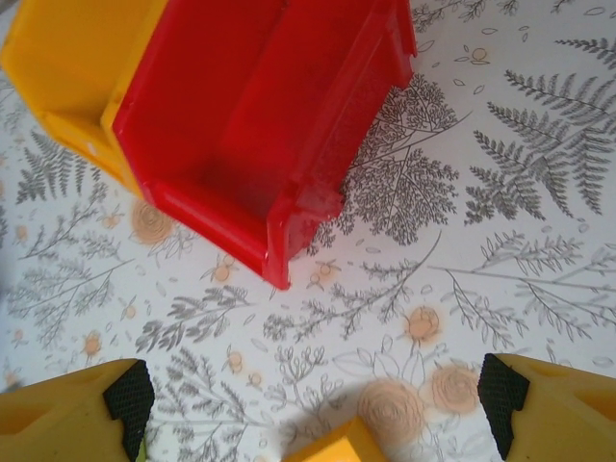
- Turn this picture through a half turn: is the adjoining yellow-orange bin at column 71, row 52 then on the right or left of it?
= right
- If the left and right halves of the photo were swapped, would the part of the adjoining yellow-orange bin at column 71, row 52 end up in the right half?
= yes
